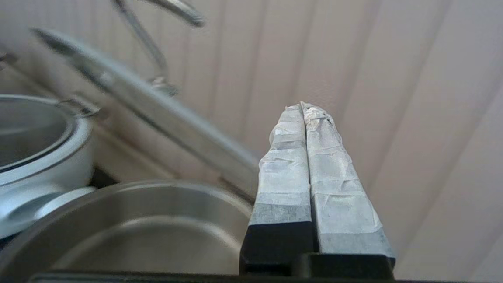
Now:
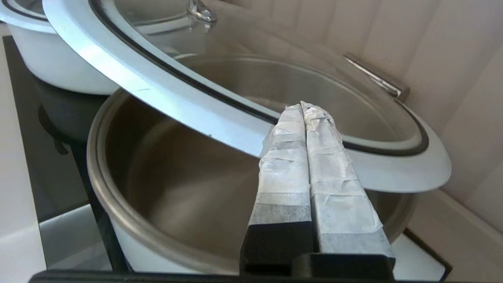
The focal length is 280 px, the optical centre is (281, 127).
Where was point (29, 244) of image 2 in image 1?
out of view
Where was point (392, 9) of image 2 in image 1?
[254, 132]
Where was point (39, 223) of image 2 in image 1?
out of view
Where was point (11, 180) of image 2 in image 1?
out of view
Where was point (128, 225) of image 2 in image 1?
out of view
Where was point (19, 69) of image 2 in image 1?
out of view
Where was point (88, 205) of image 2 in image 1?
out of view
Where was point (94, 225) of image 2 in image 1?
out of view
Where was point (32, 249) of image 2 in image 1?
out of view
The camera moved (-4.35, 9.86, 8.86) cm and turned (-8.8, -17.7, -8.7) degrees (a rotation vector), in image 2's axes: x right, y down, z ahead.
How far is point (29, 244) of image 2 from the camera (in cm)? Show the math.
In image 1: out of view, so can't triangulate
Depth by eye ≈ 26.3 cm
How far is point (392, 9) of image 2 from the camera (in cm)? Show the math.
In image 1: (254, 132)
Lens distortion: small
With the camera's turn undone = (254, 132) rotated by (8.8, 17.7, 8.7) degrees = (344, 91)
Parallax in y = 91 − 9 = 82 px
Pixels from centre = 91 − 127 = -36 px
Depth = (focal length × move down − pixels from centre × move ahead) ÷ parallax = (280 × 9.86 − (-36) × 8.86) ÷ 82 = (2760.8 − (-318.96)) ÷ 82 = 3079.76 ÷ 82 = 37.6 cm
